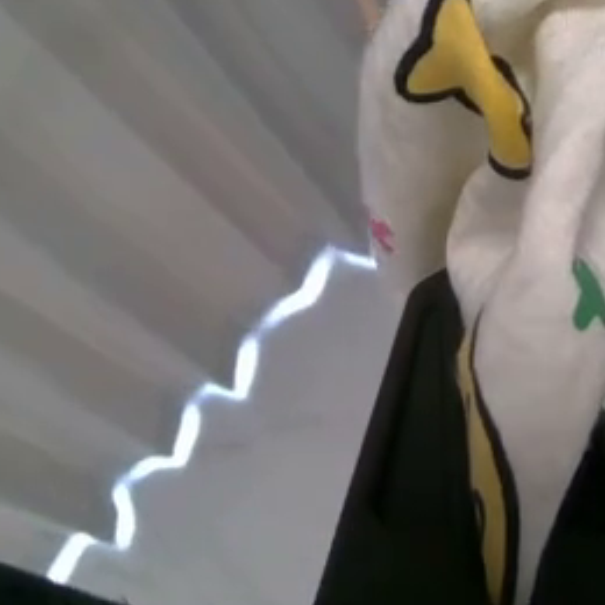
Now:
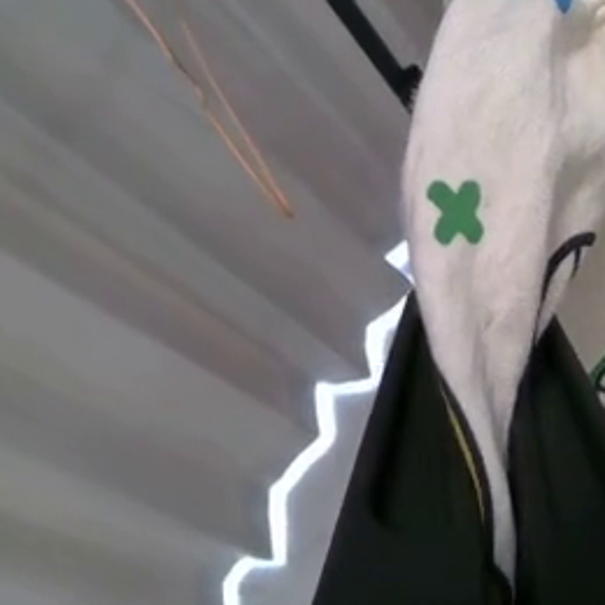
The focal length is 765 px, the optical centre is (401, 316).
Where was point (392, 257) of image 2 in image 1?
hidden
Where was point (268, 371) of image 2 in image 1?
[279, 221]
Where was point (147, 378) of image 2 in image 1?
[155, 193]
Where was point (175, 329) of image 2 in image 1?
[194, 151]
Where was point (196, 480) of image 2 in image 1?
[181, 306]
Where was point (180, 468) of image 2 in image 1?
[167, 291]
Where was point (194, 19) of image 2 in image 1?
out of view
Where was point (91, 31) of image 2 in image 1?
out of view
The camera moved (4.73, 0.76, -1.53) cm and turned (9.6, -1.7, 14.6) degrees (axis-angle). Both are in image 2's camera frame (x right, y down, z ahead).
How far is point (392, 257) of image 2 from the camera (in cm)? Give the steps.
Same point in image 1: hidden, so can't triangulate
Estimated depth ~ 150.4 cm
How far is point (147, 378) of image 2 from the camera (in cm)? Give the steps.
Same point in image 1: (155, 193)
Lens distortion: small
Without the rotation = (155, 193) rotated by (-9.6, 1.7, -14.6) degrees = (175, 383)
Disparity in x = 175 - 147 = 28 px
Pixels from centre = 175 - 401 = -226 px
Depth = (focal length * move right - pixels from centre * move ahead) / disparity = (765 * 4.73 - (-226) * (-1.53)) / 28 = (3618.45 - 345.78) / 28 = 3272.67 / 28 = 116.9 cm
